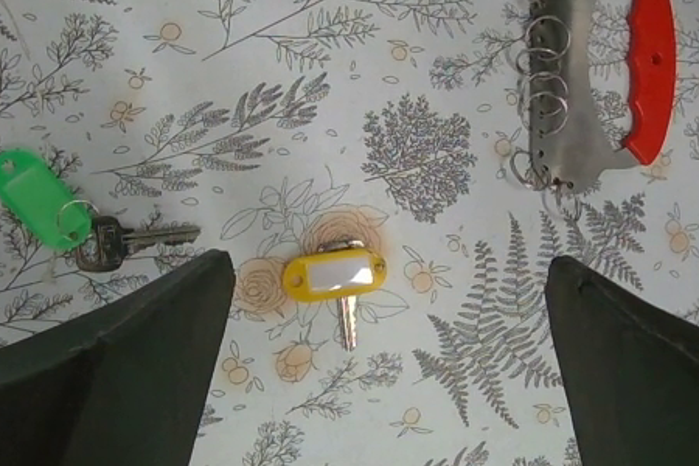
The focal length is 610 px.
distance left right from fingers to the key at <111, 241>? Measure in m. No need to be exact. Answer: Left 0.12 m.
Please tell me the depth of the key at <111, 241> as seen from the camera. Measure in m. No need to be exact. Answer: 0.26 m.
